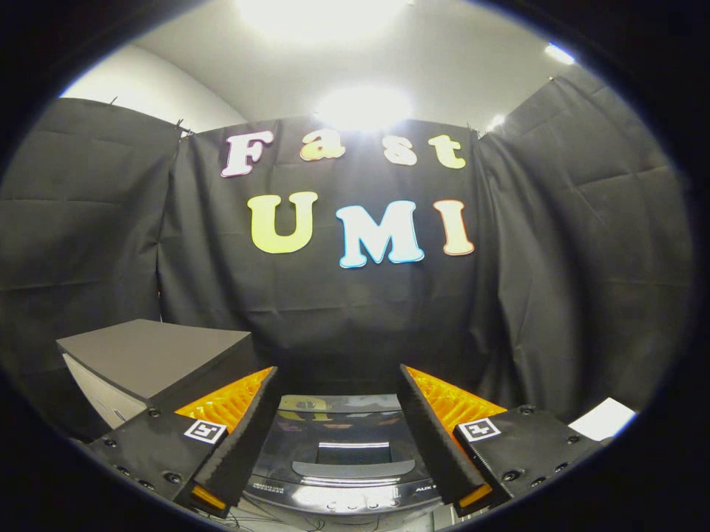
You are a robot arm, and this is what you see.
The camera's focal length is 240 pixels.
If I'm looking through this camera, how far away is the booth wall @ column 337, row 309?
about 96.6 cm
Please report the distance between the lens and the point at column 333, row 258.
about 100.1 cm
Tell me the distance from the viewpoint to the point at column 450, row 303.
about 99.7 cm
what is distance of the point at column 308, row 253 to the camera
about 100.3 cm
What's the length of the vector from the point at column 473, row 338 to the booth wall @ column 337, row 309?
about 67.4 cm
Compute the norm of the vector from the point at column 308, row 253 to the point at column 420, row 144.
about 90.6 cm
